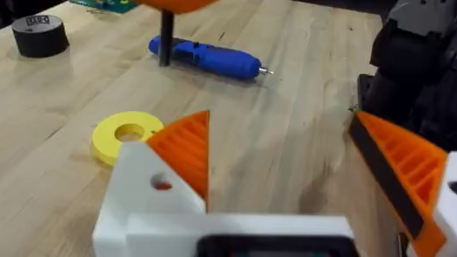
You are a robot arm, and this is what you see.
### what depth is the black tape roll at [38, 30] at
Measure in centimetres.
55.4cm

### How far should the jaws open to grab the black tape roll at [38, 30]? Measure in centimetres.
8.0cm

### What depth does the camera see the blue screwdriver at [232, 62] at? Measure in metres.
0.522m

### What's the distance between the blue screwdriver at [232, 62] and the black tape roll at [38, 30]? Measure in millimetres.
343mm

